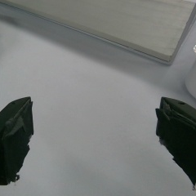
Prompt: what is distance of the surface at (113, 131) to the camera
Give it in cm. No need to be exact.
Response: Approx. 20 cm.

Prompt: what is distance of the surface at (157, 47) to the camera
Give it in cm. No need to be exact.
Response: Approx. 25 cm.

Prompt: what is distance of the surface at (60, 12) to the camera
Give it in cm. No need to be exact.
Response: Approx. 31 cm.

Prompt: what is distance of the surface at (16, 14) to the camera
Give it in cm. No need to be exact.
Response: Approx. 34 cm.

Prompt: what is distance of the surface at (96, 34) to the camera
Give it in cm. No need to be exact.
Response: Approx. 28 cm.

Prompt: what is distance of the surface at (194, 129) to the camera
Give it in cm. No need to be exact.
Response: Approx. 8 cm.

Prompt: Could you check if the surface at (78, 137) is closer to the camera than 35 cm?
Response: Yes.

